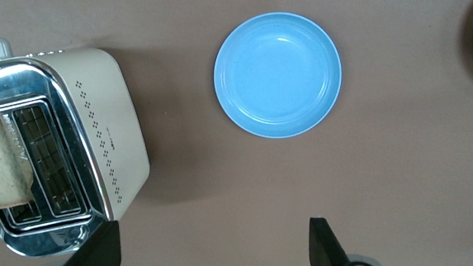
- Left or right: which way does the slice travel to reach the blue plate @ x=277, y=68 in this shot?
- right
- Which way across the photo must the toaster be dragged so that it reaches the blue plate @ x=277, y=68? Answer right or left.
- right
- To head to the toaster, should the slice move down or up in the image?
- up
